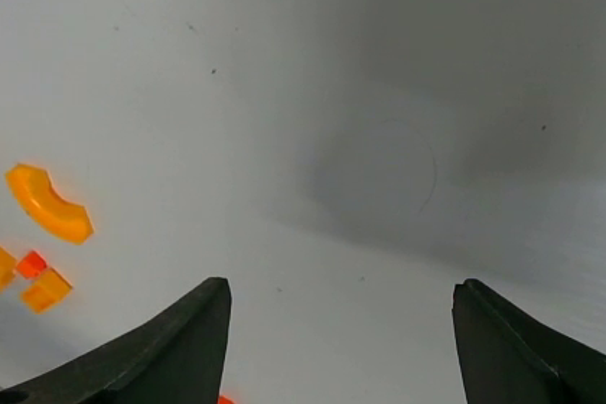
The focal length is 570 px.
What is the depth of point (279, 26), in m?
0.162
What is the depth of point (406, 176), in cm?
17.4
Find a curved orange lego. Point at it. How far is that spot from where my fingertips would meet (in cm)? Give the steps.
Where the fingertips would meet: pixel (340, 289), depth ~ 14.9 cm
Curved orange lego: pixel (67, 220), depth ~ 25.5 cm
Ahead = object depth - fingertip depth = 25.5 - 14.9 = 10.6 cm
Right of the fingertips ~ -12.6 cm
Down from the fingertips ~ -1.5 cm
Distance = sqrt(ahead**2 + right**2 + down**2) = sqrt(10.6**2 + (-12.6)**2 + (-1.5)**2) = 16.5 cm
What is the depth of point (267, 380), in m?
0.279
